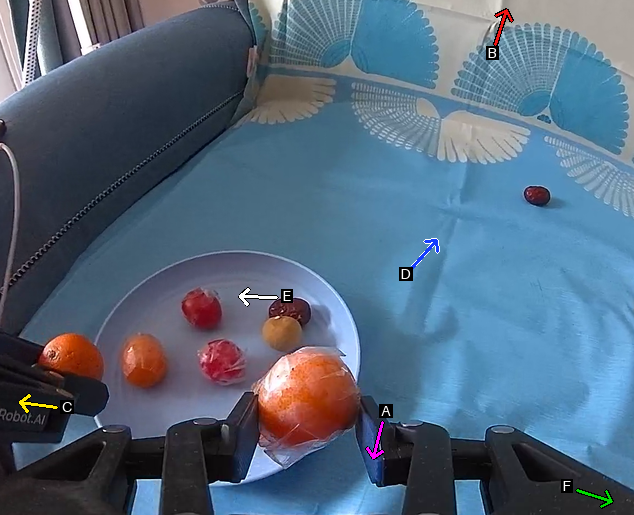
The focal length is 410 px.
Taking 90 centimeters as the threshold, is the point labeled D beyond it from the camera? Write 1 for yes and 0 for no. 0
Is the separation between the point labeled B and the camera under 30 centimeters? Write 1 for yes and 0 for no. 0
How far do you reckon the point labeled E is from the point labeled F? 30 centimeters
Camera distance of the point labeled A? 10 centimeters
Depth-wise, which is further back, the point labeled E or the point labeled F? the point labeled E
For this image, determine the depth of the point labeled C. 9 centimeters
